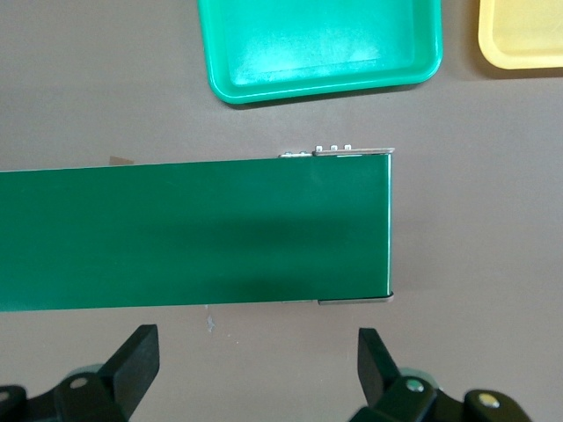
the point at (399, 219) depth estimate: 0.415 m
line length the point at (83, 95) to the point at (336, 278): 0.357 m
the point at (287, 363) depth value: 0.448 m
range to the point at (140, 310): 0.437 m
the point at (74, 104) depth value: 0.395 m
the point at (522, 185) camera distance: 0.407 m
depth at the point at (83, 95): 0.394 m
